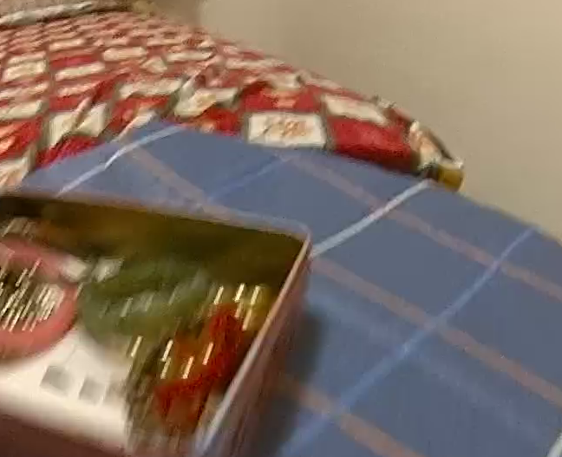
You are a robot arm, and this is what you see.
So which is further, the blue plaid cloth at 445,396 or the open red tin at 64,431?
the blue plaid cloth
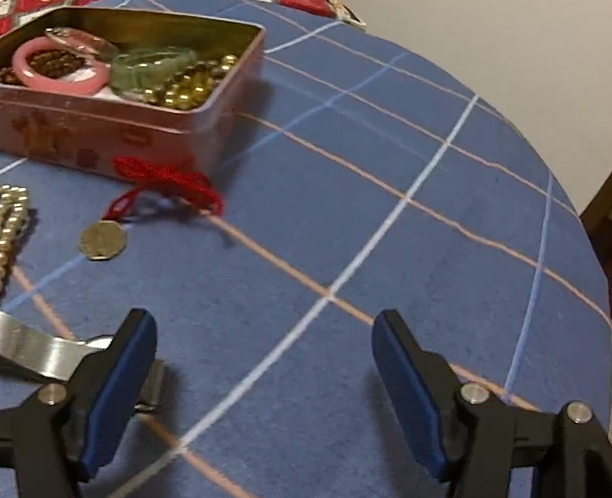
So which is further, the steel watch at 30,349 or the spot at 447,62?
the spot at 447,62
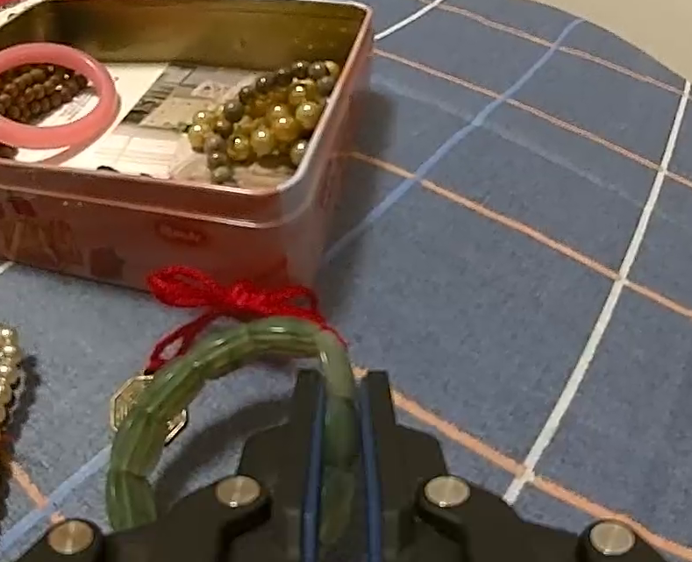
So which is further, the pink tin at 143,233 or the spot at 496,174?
the spot at 496,174
